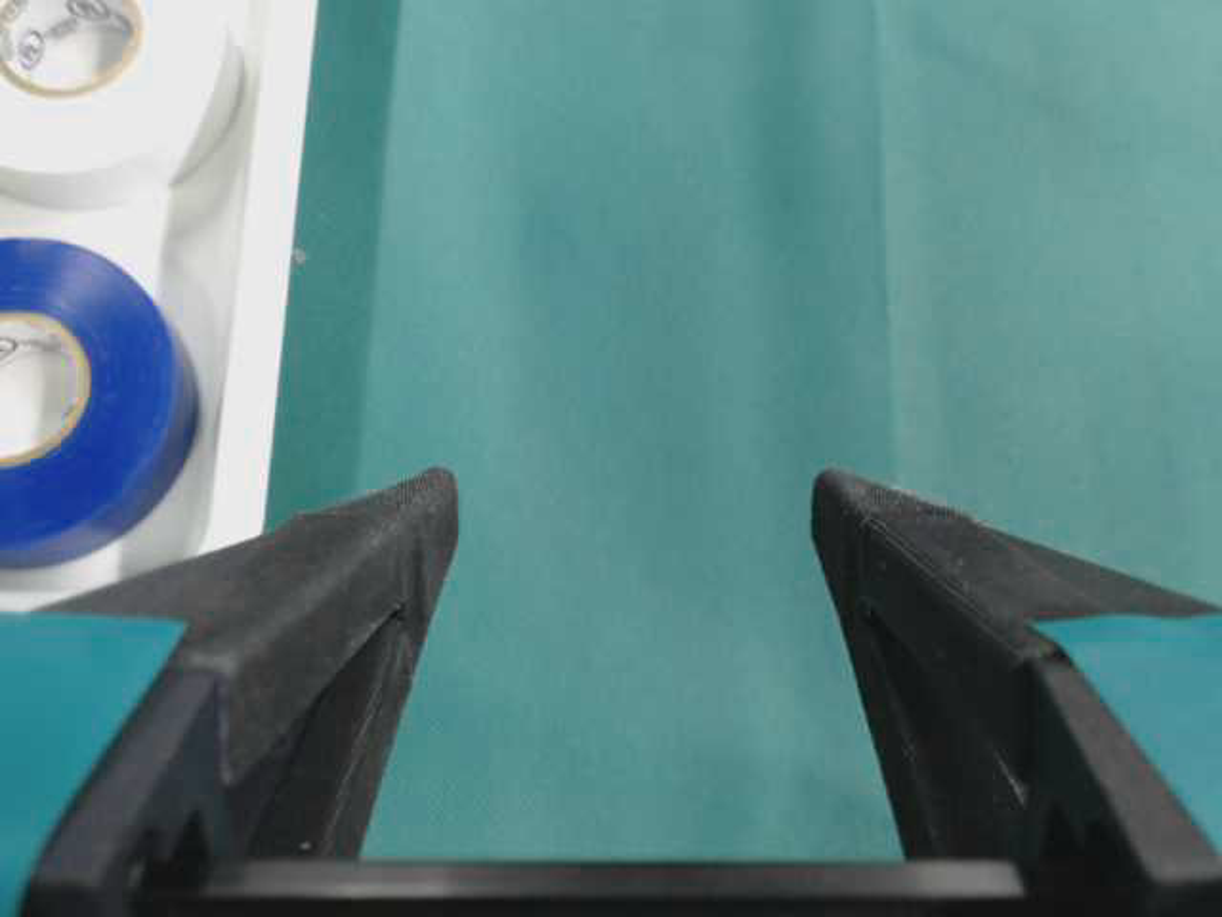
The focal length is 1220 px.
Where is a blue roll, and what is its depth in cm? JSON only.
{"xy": [73, 495], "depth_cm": 26.3}
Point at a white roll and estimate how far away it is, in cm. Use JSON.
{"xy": [121, 90], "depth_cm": 29.3}
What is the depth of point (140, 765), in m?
0.08
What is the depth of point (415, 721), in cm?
27.2
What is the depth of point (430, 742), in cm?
27.1
